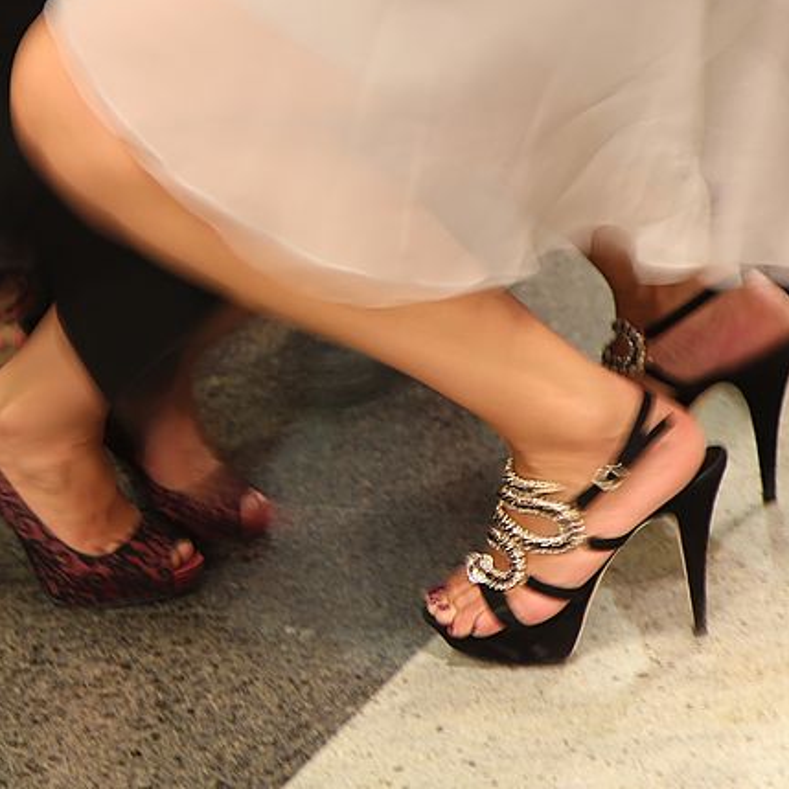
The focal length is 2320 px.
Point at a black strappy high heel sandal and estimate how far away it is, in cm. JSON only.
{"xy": [571, 539], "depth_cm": 148.5}
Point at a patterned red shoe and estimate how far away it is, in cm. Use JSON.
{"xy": [37, 543], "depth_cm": 156.0}
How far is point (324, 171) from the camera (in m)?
1.33
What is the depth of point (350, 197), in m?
1.33
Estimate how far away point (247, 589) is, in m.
1.60
